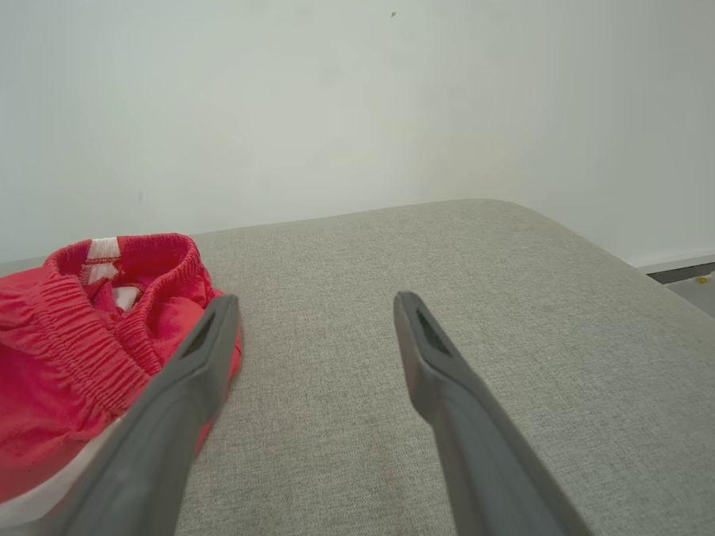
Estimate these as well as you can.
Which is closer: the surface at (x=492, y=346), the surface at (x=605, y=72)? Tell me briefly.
The surface at (x=492, y=346), I think.
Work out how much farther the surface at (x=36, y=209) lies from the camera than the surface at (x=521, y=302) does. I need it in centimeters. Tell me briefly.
Close to 23.7 cm.
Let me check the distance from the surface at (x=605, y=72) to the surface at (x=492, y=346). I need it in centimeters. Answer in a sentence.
It comes to 61.7 cm.
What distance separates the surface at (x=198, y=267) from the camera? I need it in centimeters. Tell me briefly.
Somewhere near 25.4 cm.
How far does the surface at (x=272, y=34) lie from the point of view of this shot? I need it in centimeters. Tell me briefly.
Roughly 51.4 cm.
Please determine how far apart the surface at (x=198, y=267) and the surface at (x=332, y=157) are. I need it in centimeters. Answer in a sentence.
My estimate is 39.1 cm.
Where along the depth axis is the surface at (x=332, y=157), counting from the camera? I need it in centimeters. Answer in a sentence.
It's roughly 60.1 cm from the lens.
